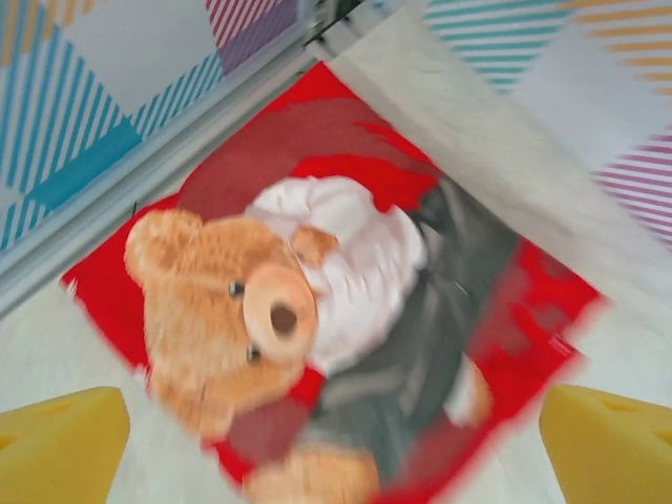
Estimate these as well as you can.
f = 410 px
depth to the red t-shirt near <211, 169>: 9.8 inches
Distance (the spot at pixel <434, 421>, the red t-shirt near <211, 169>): 7.6 inches
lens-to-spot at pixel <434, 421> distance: 8.7 inches
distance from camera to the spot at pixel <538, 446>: 10.1 inches
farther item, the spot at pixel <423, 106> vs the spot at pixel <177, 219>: The spot at pixel <423, 106>
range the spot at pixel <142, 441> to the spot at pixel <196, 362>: 2.5 inches
